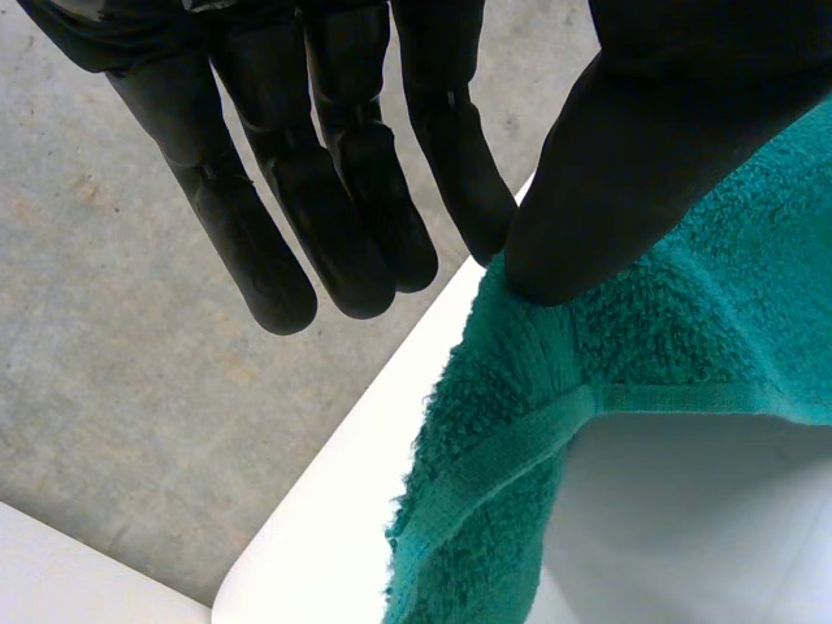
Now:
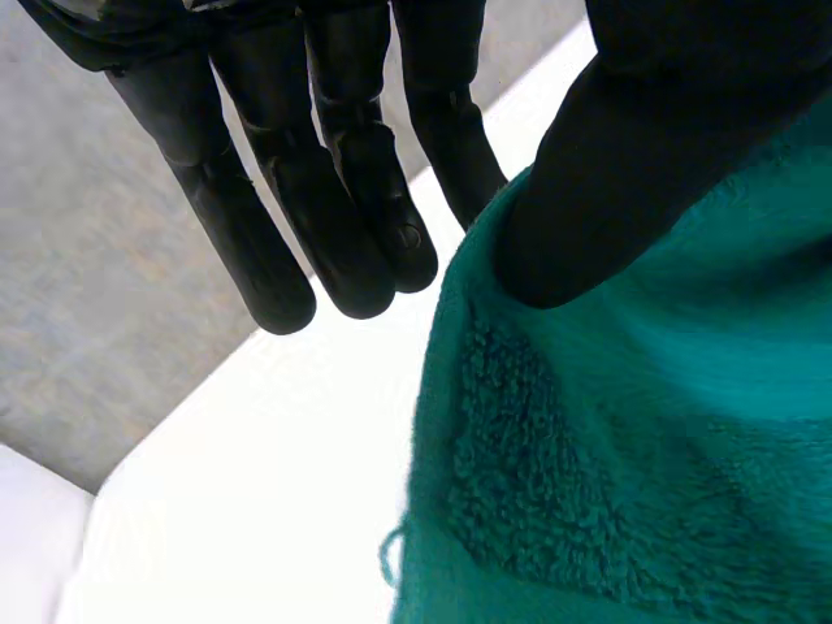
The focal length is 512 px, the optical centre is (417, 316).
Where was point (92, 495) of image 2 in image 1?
[209, 609]
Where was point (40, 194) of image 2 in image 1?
[143, 321]
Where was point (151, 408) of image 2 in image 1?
[252, 511]
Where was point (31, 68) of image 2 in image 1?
[132, 213]
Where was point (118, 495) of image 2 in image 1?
[235, 605]
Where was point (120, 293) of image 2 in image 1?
[216, 402]
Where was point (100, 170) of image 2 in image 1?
[192, 292]
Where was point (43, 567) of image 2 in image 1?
out of view
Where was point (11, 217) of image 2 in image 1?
[119, 346]
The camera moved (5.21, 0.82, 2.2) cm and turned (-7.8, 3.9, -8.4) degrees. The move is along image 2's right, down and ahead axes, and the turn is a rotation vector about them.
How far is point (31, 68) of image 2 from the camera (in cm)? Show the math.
Match in image 1: (132, 213)
Lens distortion: small
Corrected for the turn = (132, 213) rotated by (7.8, -3.9, 8.4) degrees = (96, 84)
Disparity in x = 96 - 31 = 65 px
Pixels from centre = 96 - 417 = -321 px
Depth = (focal length * move right - pixels from centre * move ahead) / disparity = (512 * 5.21 - (-321) * 2.2) / 65 = (2667.52 - (-706.2)) / 65 = 3373.72 / 65 = 51.9 cm
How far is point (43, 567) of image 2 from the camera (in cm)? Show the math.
Match in image 1: out of view, so can't triangulate
Depth by eye ≈ 48.4 cm
